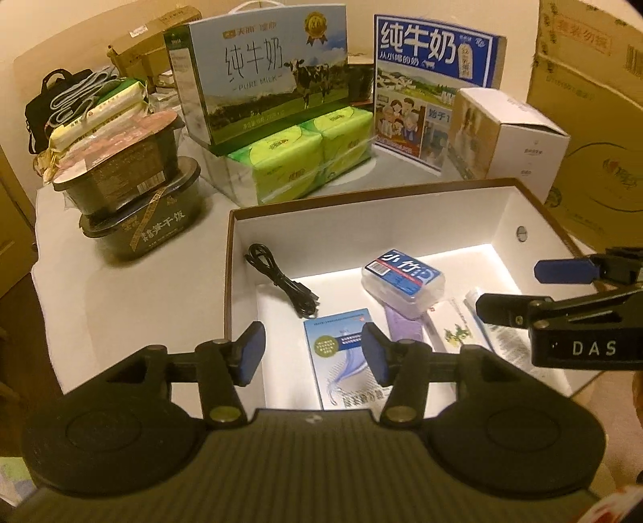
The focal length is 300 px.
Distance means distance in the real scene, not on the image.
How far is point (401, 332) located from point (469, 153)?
263 mm

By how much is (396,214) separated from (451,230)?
0.303 feet

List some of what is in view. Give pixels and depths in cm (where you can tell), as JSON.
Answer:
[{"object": "floss box", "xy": [403, 283], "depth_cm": 29.7}, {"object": "open carton", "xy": [231, 282], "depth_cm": 23.3}, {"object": "table", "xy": [120, 305], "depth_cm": 34.9}, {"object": "black cable", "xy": [281, 277]}]

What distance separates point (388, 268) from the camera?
1.057 feet

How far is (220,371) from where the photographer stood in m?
0.081

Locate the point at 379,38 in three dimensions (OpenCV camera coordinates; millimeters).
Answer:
(119, -394, 433)

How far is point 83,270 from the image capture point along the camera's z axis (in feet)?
1.304

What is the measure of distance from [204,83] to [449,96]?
0.381 meters

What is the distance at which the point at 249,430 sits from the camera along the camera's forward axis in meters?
0.056

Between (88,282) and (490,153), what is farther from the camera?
(88,282)

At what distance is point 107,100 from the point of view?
64.7 centimetres

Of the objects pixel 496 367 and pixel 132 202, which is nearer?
pixel 496 367

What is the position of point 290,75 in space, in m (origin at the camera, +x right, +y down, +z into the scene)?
(-0.036, -0.275, 0.399)

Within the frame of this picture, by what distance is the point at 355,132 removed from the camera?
48.2cm

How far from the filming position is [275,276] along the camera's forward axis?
316mm

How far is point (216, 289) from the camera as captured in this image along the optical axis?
36.5cm

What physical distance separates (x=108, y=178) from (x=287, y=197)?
0.861 ft
